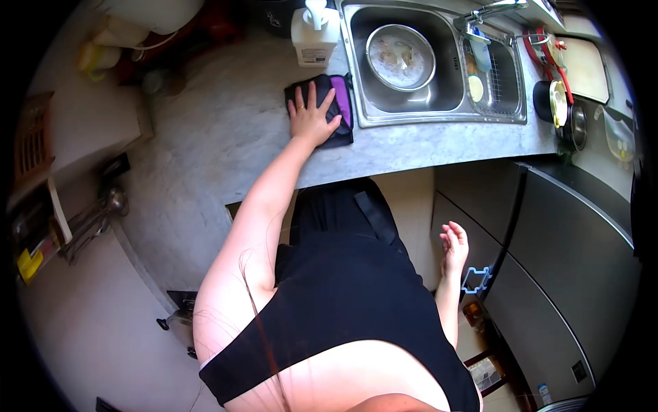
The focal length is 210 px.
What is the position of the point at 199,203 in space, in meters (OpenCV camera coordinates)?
(-0.413, -0.030, 0.602)

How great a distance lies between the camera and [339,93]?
46.8 cm

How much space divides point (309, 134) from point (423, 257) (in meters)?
1.661

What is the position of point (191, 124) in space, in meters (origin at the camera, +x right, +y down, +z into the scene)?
(-0.396, -0.258, 0.488)

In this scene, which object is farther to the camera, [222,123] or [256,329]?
[222,123]

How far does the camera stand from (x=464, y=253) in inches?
16.26

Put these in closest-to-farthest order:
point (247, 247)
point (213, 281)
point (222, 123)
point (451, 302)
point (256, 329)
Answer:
point (256, 329) < point (213, 281) < point (247, 247) < point (451, 302) < point (222, 123)

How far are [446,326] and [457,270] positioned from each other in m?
0.134

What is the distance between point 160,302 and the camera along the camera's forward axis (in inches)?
32.57

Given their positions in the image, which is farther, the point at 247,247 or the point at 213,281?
the point at 247,247

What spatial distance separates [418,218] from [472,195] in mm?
784

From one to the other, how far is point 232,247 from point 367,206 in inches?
13.54

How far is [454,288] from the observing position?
0.398m

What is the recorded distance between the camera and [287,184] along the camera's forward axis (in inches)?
15.96

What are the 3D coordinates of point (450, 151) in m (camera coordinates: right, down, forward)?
(0.400, -0.195, 0.566)

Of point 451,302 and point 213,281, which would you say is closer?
point 213,281

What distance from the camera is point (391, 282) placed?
279 mm

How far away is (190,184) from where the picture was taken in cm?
56.8

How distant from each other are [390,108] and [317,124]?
1.320 feet

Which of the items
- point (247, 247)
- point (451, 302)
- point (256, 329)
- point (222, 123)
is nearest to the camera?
point (256, 329)

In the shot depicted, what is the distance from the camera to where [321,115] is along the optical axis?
48.4 centimetres

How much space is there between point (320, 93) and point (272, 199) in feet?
0.988

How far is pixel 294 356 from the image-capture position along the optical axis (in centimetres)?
15.4
